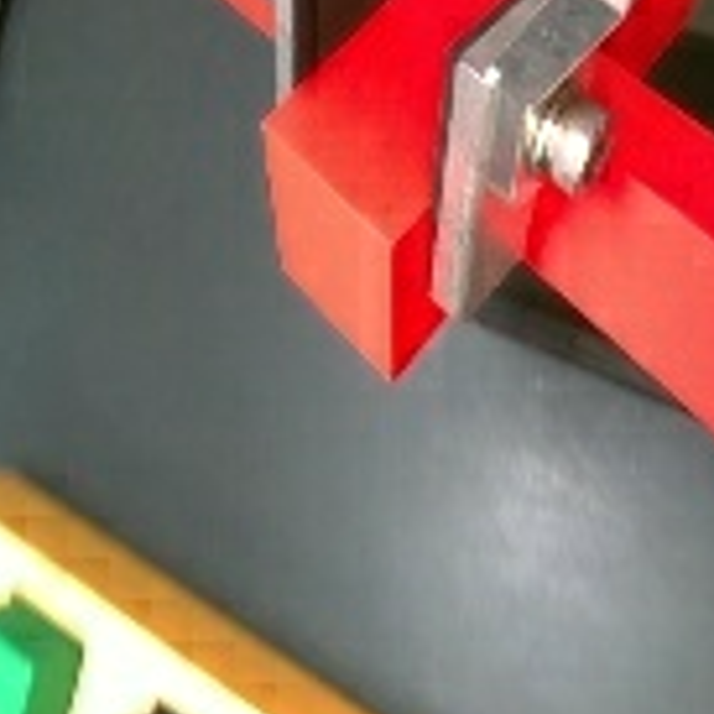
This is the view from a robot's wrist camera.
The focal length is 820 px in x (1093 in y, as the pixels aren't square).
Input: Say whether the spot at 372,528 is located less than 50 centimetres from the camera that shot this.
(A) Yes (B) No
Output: A
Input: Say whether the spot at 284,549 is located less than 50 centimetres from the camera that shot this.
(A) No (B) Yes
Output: B
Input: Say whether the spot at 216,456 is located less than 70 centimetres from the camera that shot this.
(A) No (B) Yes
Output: B
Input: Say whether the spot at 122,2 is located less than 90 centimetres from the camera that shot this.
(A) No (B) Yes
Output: B
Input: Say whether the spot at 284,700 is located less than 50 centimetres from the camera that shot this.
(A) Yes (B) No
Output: A
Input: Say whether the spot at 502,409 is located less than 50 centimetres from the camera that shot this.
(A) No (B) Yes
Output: B
